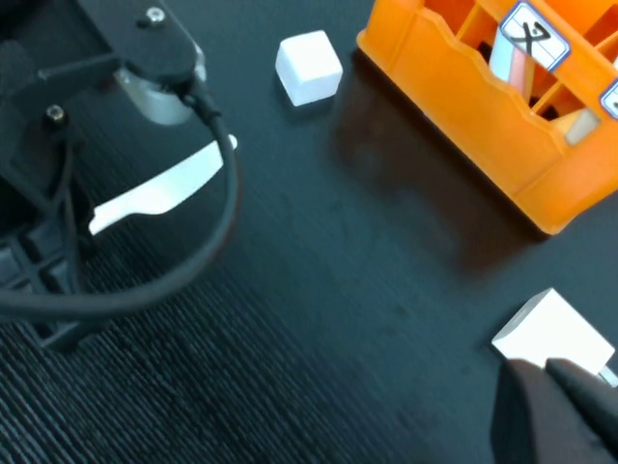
The actual distance between the holder at x=463, y=127 and pixel x=135, y=256 is close to 232 millimeters.
The range from the camera to the holder at x=463, y=127 is 400 millimeters.
As far as I can tell, pixel x=533, y=373 is 107 millimeters from the camera.
The straight-line distance between pixel x=187, y=221 and pixel x=109, y=30 is 180 millimeters.
In camera coordinates, pixel x=430, y=317 has a depth of 374 millimeters.
From where the picture was taken, pixel x=26, y=52 is about 188 millimeters away.
Of pixel x=187, y=221 and pixel x=109, y=30, the shallower in depth is pixel x=109, y=30.
